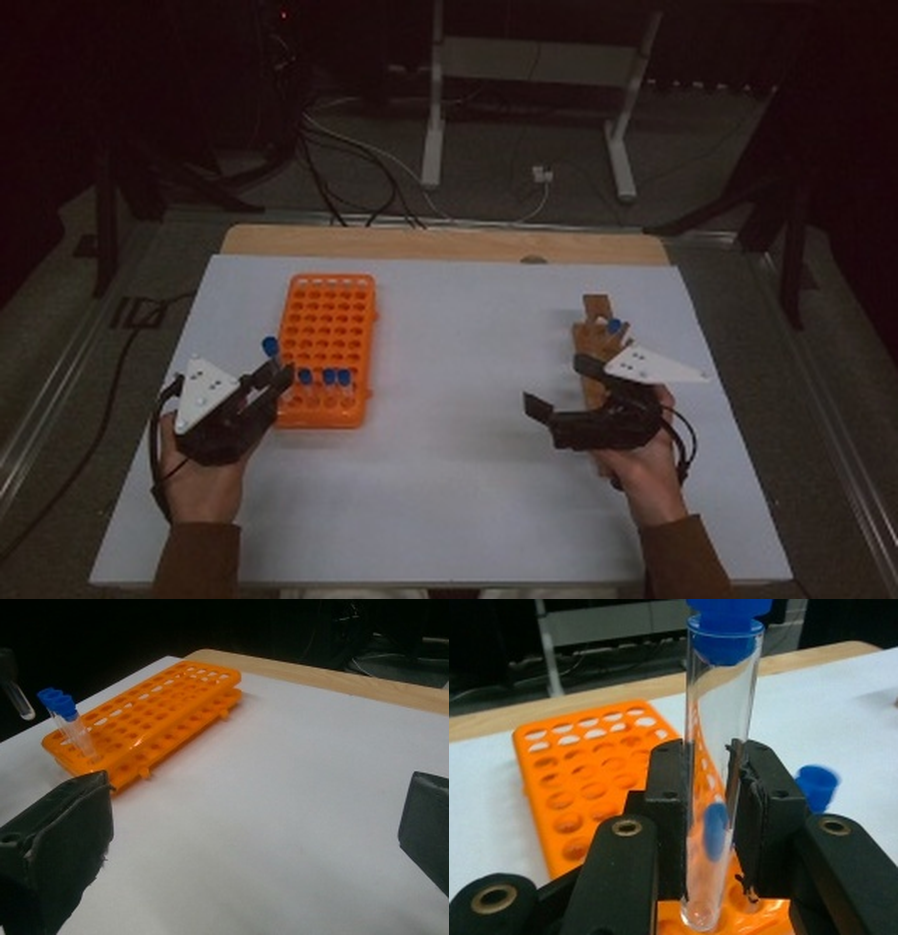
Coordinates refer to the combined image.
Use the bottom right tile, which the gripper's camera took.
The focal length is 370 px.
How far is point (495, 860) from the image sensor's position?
25.9 cm

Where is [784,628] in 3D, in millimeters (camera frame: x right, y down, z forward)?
(798, -998, 2588)

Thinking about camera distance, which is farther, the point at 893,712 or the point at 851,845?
the point at 893,712

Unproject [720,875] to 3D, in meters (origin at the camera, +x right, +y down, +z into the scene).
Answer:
(0.012, 0.028, 0.095)

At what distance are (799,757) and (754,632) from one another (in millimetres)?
321

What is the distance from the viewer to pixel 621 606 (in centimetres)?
166.1

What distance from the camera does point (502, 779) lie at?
32.8 centimetres

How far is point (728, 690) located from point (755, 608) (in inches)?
0.56

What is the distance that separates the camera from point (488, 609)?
1396mm

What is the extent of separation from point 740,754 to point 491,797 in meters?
0.289

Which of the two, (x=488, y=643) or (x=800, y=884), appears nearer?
(x=800, y=884)

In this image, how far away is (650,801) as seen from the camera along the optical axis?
0.076 metres

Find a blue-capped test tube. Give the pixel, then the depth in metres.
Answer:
(723,733), 0.071 metres

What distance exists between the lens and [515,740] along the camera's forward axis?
294 millimetres

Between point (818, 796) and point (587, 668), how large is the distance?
2010 mm

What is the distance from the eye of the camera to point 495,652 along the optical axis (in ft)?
4.962

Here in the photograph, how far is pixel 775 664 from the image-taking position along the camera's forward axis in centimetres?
59.6

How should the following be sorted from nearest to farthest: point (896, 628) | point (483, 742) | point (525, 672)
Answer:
point (483, 742) → point (896, 628) → point (525, 672)
